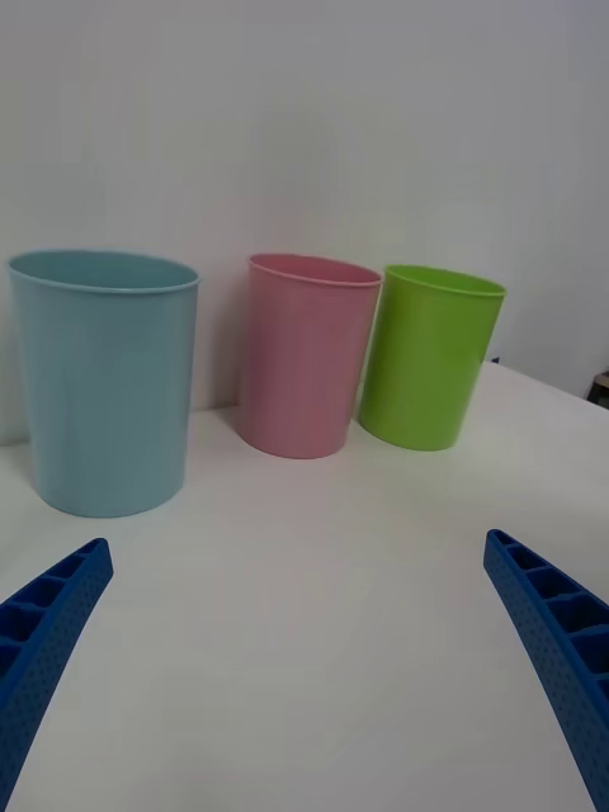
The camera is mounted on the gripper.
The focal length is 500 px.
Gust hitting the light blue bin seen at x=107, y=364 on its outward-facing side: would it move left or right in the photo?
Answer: right
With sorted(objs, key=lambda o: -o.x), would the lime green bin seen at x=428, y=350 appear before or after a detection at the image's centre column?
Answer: before
